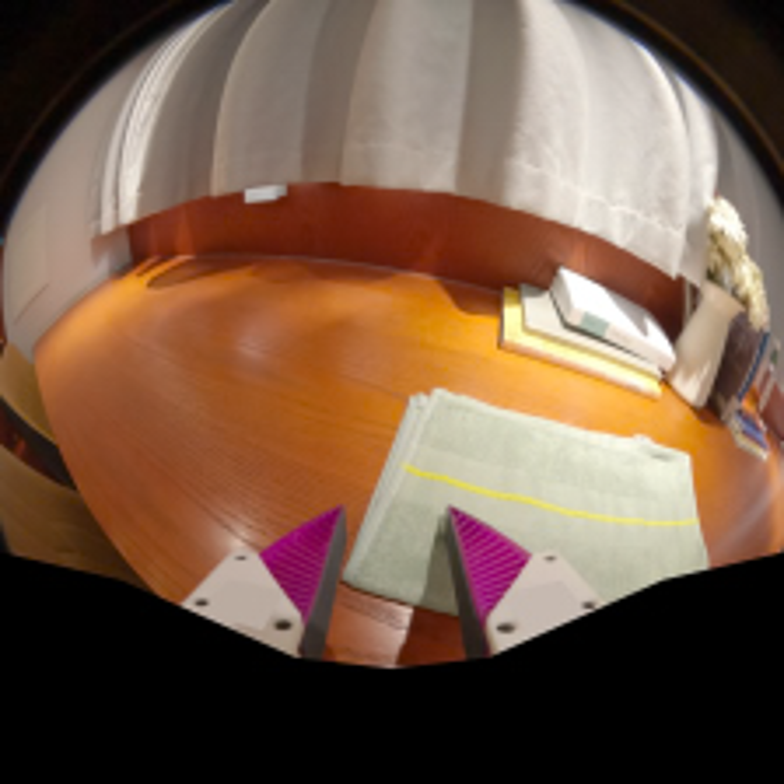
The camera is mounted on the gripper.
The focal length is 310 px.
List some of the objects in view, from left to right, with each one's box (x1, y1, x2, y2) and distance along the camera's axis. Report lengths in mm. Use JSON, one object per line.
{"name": "light green towel", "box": [343, 388, 707, 616], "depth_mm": 193}
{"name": "yellow book", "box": [500, 287, 662, 399], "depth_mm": 377}
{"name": "white book", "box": [550, 266, 676, 371], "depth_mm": 366}

